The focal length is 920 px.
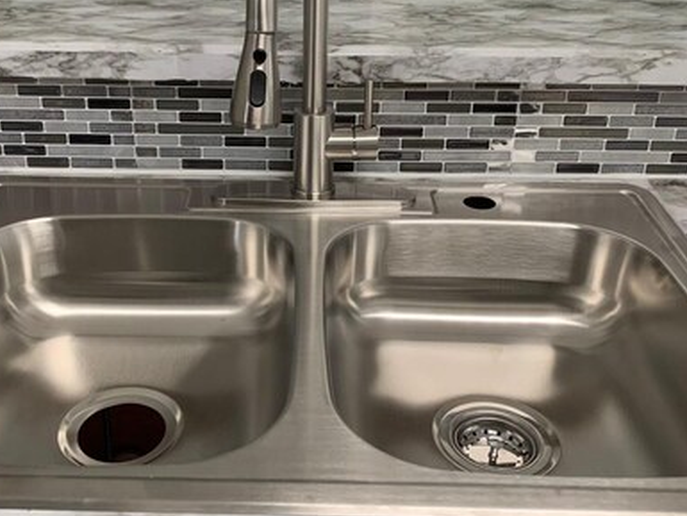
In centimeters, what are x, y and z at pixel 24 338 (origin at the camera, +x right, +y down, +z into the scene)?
(-36, 9, 103)

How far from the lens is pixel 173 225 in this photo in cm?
105

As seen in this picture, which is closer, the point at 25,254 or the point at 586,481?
the point at 586,481

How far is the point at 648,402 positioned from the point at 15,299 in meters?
0.70

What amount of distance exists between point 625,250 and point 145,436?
0.56 m

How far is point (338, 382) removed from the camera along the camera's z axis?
98cm

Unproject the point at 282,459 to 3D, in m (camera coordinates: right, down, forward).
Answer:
(-0.05, 0.15, 0.70)

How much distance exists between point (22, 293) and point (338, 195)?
39 centimetres

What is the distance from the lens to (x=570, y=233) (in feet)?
3.51

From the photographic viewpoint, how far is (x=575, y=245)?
3.53 feet

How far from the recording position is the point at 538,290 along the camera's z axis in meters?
1.10

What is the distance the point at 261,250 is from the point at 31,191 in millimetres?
290

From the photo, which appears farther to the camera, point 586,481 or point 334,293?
point 334,293

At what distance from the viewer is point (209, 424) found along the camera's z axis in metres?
0.97

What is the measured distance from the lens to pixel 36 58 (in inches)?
40.1

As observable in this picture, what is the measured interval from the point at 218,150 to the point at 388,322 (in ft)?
0.95

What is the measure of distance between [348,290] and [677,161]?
43 centimetres

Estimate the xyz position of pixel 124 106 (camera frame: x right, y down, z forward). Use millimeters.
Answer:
(-262, -181, 1077)

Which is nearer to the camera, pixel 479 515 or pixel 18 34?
pixel 479 515

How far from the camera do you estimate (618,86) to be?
1078 millimetres

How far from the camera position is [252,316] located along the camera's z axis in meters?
1.07
